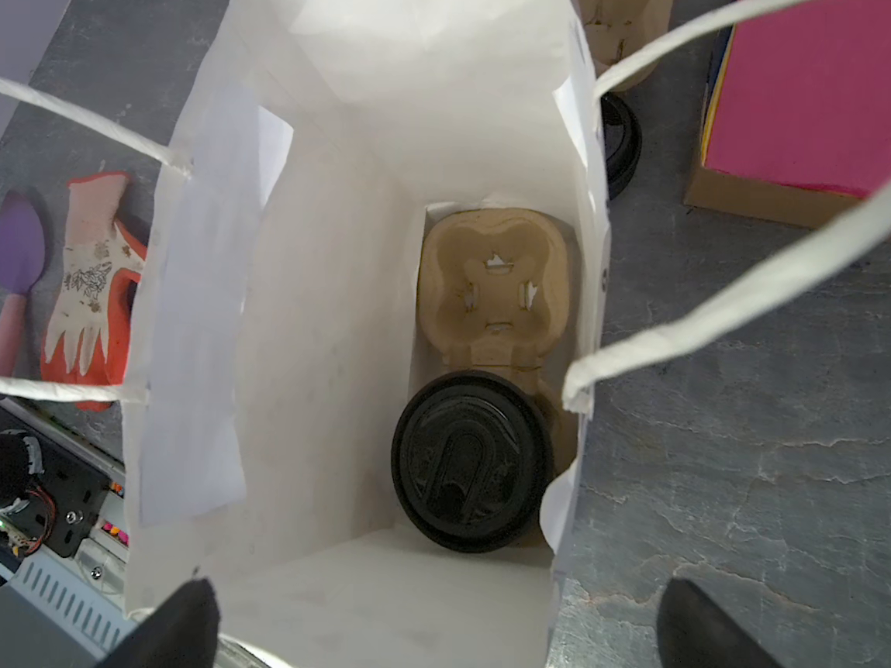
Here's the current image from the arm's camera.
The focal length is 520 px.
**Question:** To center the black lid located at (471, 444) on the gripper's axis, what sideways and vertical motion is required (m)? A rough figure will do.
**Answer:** Shift 0.02 meters right and 0.09 meters down.

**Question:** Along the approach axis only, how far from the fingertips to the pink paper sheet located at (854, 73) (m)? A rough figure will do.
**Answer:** Close to 0.31 meters.

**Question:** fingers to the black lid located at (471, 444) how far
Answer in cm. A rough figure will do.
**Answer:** 18 centimeters from the fingertips.

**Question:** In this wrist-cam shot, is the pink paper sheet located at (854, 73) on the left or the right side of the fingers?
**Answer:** Right.

